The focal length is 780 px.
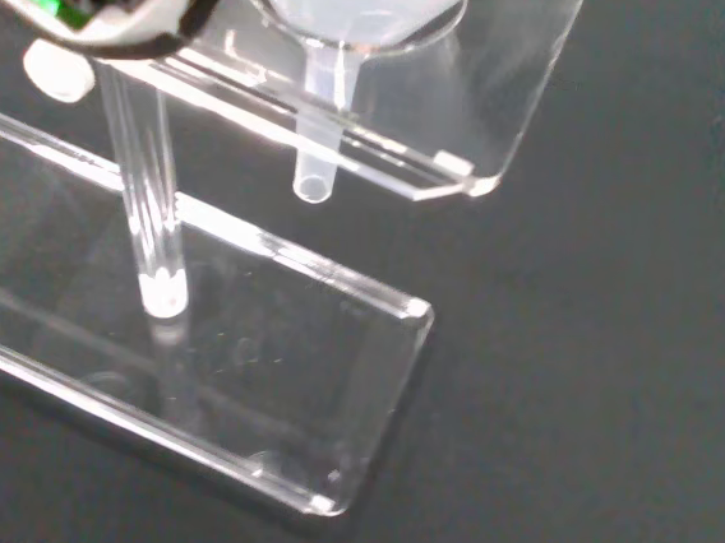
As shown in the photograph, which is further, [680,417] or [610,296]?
[610,296]

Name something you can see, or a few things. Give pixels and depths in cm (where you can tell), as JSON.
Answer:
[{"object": "base plate", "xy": [298, 352], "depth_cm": 32.0}, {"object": "shelf", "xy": [515, 89]}, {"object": "funnel", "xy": [356, 12]}]

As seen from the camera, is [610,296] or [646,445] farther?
[610,296]

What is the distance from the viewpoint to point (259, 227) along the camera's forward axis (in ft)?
1.144

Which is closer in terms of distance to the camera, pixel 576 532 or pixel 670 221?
pixel 576 532

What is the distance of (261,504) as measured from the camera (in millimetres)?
287

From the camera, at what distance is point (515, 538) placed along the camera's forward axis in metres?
0.294

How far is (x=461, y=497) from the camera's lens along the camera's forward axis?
299mm

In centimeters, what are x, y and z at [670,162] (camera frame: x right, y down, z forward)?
(16.2, -5.7, 40.8)

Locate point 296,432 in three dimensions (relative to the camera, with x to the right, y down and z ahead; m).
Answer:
(-0.025, 0.063, 0.303)

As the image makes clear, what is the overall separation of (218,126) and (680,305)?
9.18 inches

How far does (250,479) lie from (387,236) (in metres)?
0.126

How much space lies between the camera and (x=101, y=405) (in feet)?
0.975

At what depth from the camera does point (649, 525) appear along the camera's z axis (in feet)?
0.999

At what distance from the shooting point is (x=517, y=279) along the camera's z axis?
355 mm

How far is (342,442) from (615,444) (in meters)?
0.114

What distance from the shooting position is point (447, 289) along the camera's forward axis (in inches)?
13.64

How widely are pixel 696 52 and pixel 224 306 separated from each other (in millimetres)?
318
